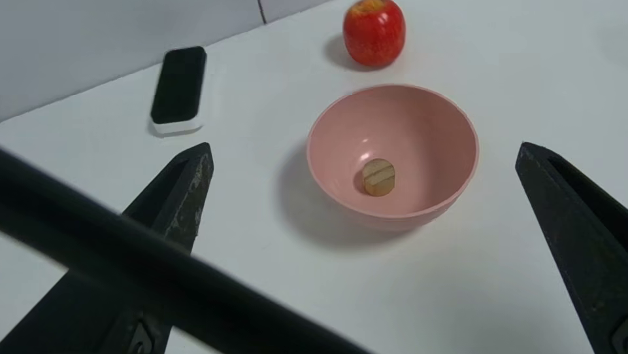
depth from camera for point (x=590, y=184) 0.094 m
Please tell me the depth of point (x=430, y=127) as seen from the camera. 0.408 m
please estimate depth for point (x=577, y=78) 0.467 m
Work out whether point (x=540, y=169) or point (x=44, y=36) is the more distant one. point (x=44, y=36)
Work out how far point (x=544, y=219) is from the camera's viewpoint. 0.105 m
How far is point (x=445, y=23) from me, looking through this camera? 0.561 m
